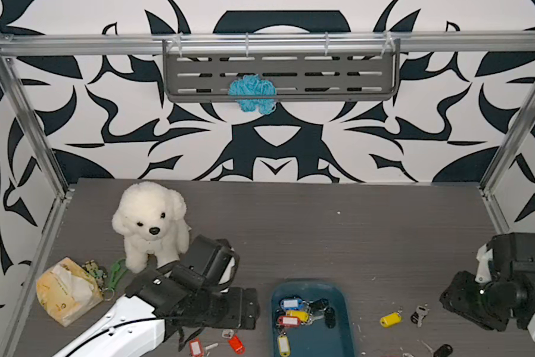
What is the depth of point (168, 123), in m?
1.119
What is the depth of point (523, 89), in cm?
104.5
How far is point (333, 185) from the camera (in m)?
1.261
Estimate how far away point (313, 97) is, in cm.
97.2
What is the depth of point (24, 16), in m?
0.909
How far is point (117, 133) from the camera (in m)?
1.140
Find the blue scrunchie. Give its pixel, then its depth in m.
(248, 84), 0.920 m
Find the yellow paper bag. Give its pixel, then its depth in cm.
(67, 290), 95.9 cm
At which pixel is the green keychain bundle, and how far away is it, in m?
(106, 281), 1.027 m
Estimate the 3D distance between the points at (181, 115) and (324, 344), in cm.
62.7
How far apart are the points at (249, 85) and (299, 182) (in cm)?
39.6
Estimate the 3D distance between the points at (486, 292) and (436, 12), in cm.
59.1
